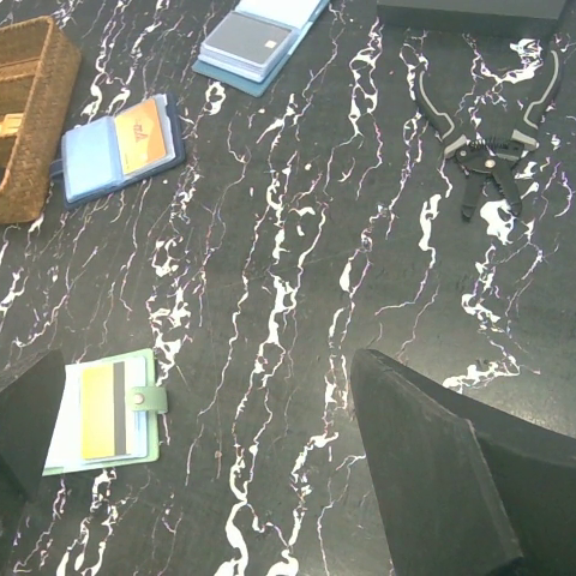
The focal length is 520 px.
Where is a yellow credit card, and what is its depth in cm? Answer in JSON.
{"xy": [136, 123], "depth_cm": 59.5}
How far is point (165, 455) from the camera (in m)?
0.46
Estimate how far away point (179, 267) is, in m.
0.52
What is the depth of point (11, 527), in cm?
11.1
